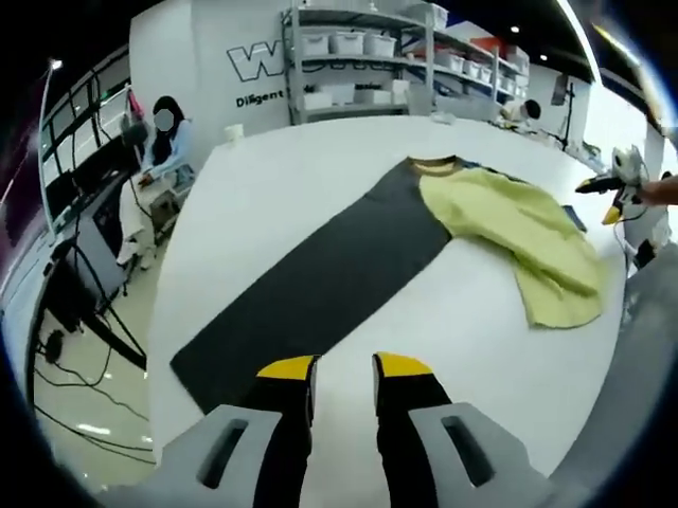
<question>Note to self: check how much farther the spot at 376,80 is from the camera than the grey sleeve seen at 318,280. Reply in plain English.</question>
<answer>That's about 2043 mm.</answer>
<question>Note to self: check how much farther the spot at 360,93 is from the camera than the spot at 295,232. Reply in plain English.</question>
<answer>That's about 1826 mm.</answer>
<question>Note to self: check how much farther the spot at 471,85 is from the camera than the spot at 222,309. Reply in plain English.</question>
<answer>That's about 2381 mm.</answer>
